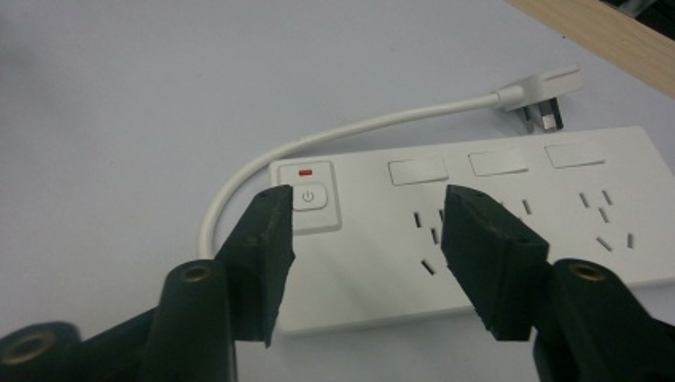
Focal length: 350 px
The distance from the camera to the plug at [540, 99] is two hundred one millimetres.
Seen from the camera, the point at [397, 32] lies further off than the white power strip at [605, 245] by about one hundred millimetres.
The camera is separated from the power button at [309, 196] by one hundred seventy-one millimetres.
The point at [583, 242] sits one hundred sixty-seven millimetres from the camera.
Behind the point at [40, 226], at a greater camera distance, sits the point at [198, 56], by fifty-nine millimetres.
In this image, the depth of the point at [323, 241] is roughly one hundred sixty-one millimetres.
From the viewpoint of this photo, the point at [629, 245] is one hundred sixty-seven millimetres away.
